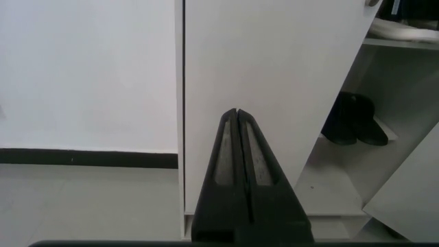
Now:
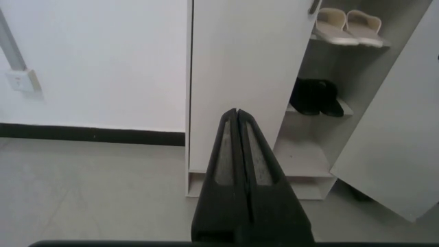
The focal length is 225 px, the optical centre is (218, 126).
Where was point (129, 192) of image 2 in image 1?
[111, 233]
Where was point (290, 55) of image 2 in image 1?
[329, 69]
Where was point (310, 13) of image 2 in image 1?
[368, 5]
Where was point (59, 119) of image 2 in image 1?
[26, 139]
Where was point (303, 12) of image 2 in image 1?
[358, 5]
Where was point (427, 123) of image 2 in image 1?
out of view
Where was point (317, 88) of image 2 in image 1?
[347, 103]
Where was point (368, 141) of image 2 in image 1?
[423, 179]
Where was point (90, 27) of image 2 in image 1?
[53, 27]
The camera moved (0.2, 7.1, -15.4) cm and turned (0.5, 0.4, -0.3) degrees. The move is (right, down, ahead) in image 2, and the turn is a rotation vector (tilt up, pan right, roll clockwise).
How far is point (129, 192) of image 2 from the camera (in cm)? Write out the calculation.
In image 1: (111, 233)
Lens distortion: small
With the camera's turn undone = (111, 233) rotated by (-0.5, -0.4, 0.3) degrees = (108, 235)
Disparity in y = 235 − 192 = 43 px
Pixels from centre = 235 − 126 = 109 px
Depth = (focal length × move down − pixels from centre × move ahead) / disparity = (225 × 7.1 − 109 × (-15.4)) / 43 = (1597.5 − (-1678.6)) / 43 = 3276.1 / 43 = 76.2 cm
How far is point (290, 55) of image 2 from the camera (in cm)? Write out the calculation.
In image 1: (329, 69)
Lens distortion: small
With the camera's turn undone = (329, 69) rotated by (-0.5, -0.4, 0.3) degrees = (327, 72)
Disparity in x = 327 − 290 = 37 px
Pixels from centre = 327 − 218 = 109 px
Depth = (focal length × move right − pixels from centre × move ahead) / disparity = (225 × 0.2 − 109 × (-15.4)) / 37 = (45 − (-1678.6)) / 37 = 1723.6 / 37 = 46.6 cm
